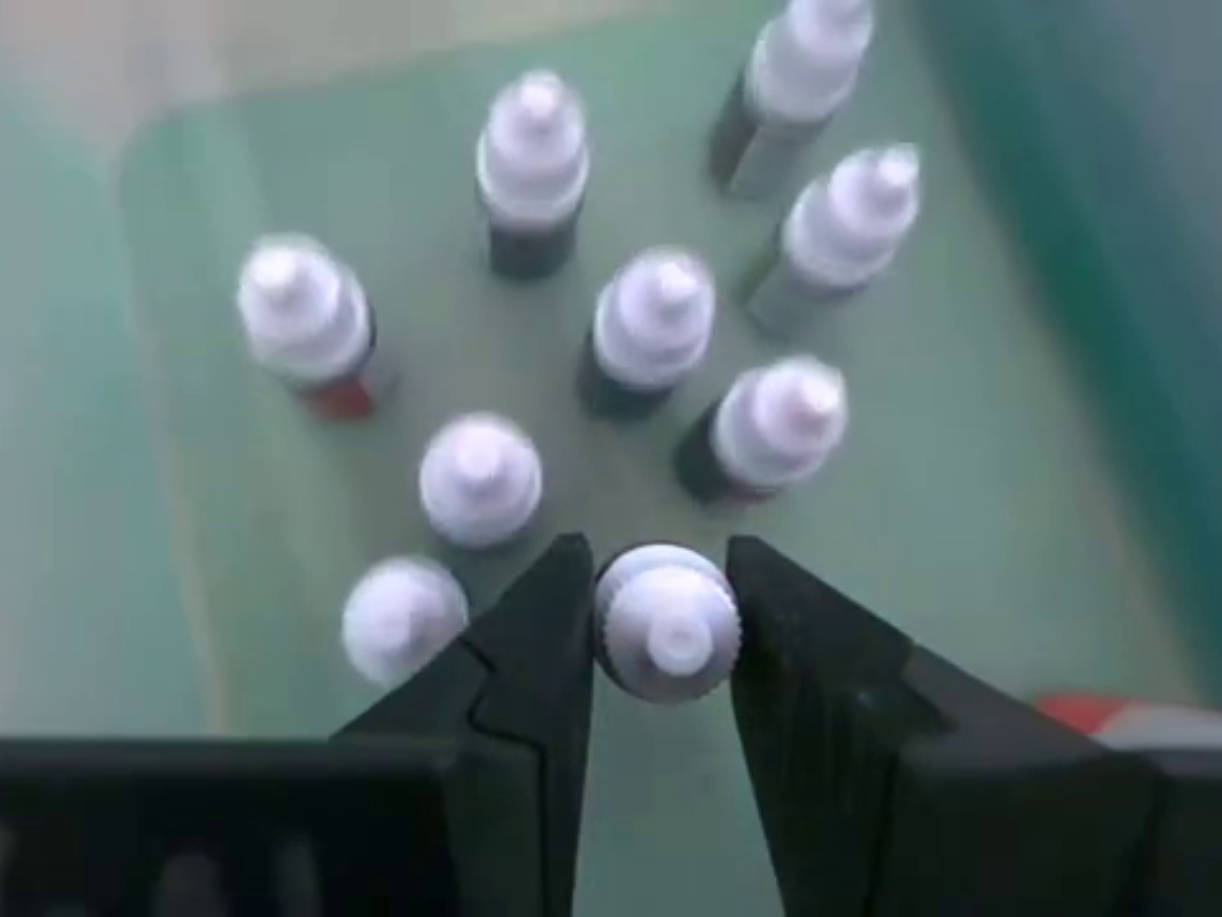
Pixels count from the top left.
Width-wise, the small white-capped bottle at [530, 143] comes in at 17 mm.
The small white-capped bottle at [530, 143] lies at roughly 119 mm from the camera.
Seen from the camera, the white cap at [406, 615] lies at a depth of 104 mm.
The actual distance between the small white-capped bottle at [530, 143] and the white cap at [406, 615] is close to 68 mm.
